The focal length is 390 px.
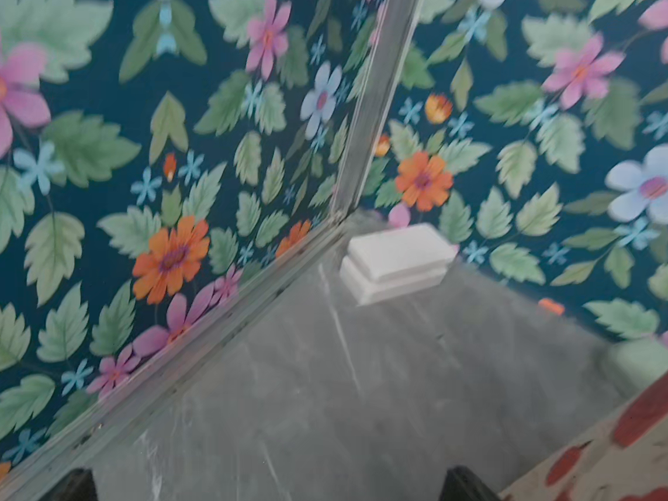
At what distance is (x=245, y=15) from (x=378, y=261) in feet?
0.941

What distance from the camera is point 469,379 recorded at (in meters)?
0.466

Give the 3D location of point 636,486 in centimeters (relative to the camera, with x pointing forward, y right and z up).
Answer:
(19.3, 13.2, -9.9)

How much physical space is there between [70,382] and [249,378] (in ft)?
0.550

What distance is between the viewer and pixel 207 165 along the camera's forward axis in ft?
1.224

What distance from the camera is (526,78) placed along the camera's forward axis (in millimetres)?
537

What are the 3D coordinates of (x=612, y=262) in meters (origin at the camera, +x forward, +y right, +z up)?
(0.575, 0.355, -0.017)

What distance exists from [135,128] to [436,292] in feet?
1.407

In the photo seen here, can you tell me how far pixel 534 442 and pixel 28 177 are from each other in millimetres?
498

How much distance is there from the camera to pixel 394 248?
523mm

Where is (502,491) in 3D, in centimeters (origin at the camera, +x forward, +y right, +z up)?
(36.6, 14.5, -20.1)

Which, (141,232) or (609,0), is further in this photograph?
(609,0)

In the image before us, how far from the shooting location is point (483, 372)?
1.574ft

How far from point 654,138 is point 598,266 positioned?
0.157m

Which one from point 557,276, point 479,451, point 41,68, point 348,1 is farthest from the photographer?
point 557,276

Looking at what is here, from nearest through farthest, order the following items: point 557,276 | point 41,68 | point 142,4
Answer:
1. point 41,68
2. point 142,4
3. point 557,276

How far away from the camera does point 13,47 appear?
0.626 feet

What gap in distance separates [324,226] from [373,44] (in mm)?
258

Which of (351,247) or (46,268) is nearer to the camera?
(46,268)

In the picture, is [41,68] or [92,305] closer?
[41,68]

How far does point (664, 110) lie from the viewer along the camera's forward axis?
49.6cm

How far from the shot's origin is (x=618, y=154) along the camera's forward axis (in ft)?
1.737

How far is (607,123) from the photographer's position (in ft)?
1.708
